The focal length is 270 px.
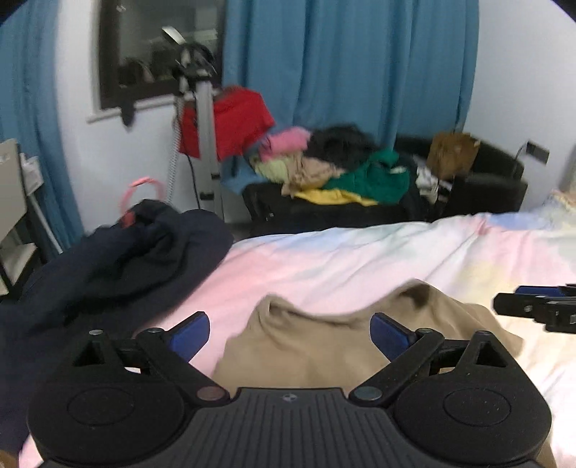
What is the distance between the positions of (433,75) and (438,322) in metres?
1.60

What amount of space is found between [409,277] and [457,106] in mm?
1669

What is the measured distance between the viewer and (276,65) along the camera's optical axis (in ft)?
3.26

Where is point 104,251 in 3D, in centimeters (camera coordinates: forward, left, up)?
(20.0, 16.9, 0.0)

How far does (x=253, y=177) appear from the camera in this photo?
1123 millimetres

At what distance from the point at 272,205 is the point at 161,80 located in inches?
36.66

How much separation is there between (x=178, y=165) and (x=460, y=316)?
1.34 metres

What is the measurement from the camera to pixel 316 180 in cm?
98.7

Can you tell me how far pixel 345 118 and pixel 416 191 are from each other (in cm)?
54.2

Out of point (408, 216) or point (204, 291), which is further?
point (408, 216)

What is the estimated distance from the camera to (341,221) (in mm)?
1007

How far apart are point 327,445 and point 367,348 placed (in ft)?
0.85

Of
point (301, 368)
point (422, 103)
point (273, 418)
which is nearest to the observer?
point (273, 418)

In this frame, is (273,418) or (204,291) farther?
(204,291)

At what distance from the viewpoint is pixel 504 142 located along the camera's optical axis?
1.25 metres

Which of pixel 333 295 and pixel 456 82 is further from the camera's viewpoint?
pixel 456 82

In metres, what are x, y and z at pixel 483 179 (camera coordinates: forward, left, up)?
(0.882, -0.808, 0.301)

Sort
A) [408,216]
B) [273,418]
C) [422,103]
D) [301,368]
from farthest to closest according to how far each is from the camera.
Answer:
[422,103] > [408,216] > [301,368] > [273,418]

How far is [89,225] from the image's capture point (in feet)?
4.24

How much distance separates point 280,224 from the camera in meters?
0.98

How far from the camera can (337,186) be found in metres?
1.02

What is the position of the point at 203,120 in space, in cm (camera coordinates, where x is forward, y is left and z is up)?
(69.1, 25.8, 38.5)

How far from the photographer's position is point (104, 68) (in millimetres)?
912
